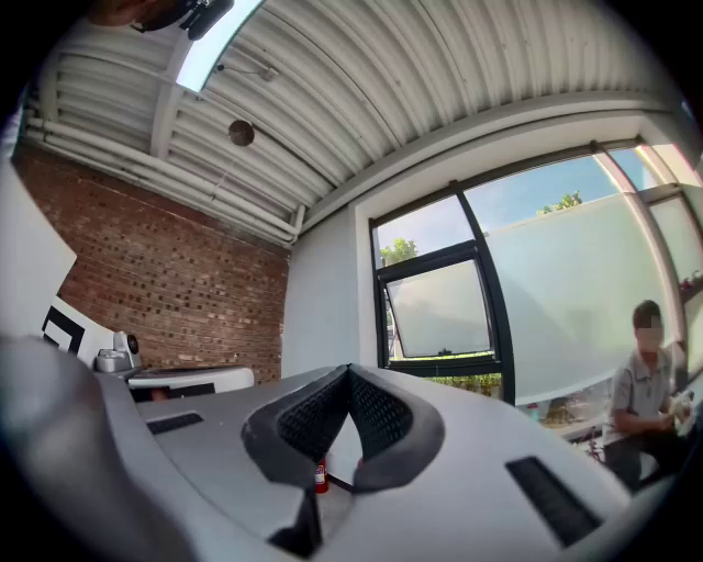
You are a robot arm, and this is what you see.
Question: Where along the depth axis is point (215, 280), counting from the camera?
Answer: Close to 54.6 in.

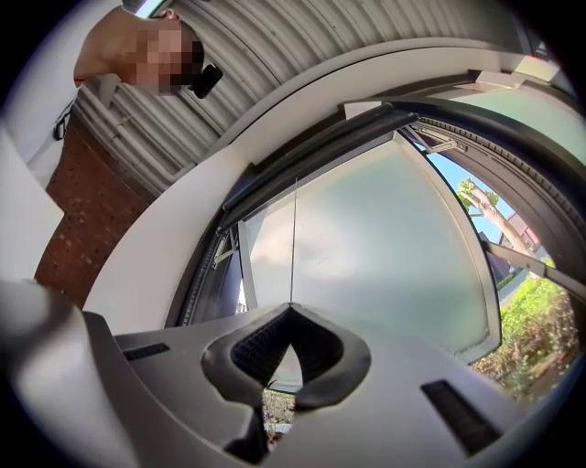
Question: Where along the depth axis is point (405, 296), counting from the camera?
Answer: Close to 11.6 in.

